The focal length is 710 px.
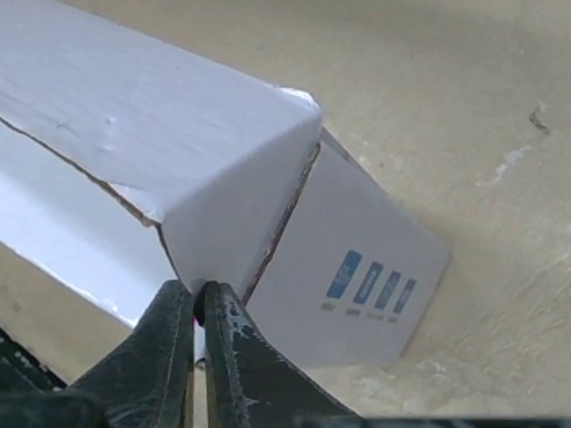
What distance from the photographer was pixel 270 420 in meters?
0.077

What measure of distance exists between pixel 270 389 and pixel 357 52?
31.8 centimetres

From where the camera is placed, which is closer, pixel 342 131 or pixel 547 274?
pixel 547 274

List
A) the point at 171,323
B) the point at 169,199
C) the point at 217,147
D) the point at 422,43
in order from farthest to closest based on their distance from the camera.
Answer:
the point at 422,43 > the point at 217,147 > the point at 169,199 > the point at 171,323

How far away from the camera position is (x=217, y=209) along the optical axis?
0.145 m

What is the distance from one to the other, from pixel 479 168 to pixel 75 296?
0.254m

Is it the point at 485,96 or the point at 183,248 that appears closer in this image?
the point at 183,248

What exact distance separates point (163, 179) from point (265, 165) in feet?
0.096

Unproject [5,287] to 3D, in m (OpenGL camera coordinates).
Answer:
(-0.190, -0.050, -0.465)

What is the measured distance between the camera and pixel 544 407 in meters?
0.331

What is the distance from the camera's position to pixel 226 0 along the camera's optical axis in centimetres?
41.9

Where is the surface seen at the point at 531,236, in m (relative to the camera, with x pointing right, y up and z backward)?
(0.112, -0.010, -0.340)

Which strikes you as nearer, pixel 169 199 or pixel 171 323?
pixel 171 323

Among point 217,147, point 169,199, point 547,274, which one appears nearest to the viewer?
point 169,199

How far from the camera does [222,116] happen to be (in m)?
0.166

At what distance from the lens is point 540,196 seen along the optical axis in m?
0.340

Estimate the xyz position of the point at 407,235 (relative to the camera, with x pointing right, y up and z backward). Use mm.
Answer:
(46, -8, -278)

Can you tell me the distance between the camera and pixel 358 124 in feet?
1.244

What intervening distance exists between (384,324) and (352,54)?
0.157 meters

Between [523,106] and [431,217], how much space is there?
6.8 centimetres

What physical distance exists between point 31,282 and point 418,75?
0.277 meters

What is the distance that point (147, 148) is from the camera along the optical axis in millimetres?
148

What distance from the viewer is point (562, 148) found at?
339mm
